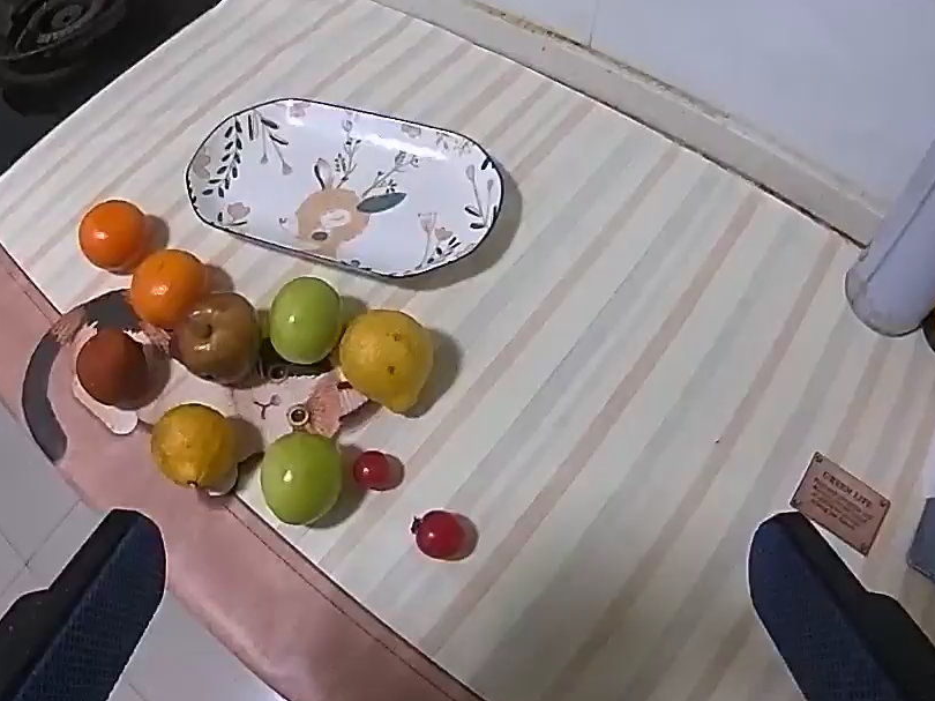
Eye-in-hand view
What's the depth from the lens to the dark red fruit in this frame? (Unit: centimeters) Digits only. 47.9
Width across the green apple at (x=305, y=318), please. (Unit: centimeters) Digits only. 5.2
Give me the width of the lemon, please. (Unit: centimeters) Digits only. 6.6
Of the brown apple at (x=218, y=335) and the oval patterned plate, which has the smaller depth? brown apple
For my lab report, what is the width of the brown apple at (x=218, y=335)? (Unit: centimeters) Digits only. 6.0
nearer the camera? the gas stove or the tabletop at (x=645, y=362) tabletop
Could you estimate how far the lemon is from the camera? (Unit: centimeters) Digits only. 46.5
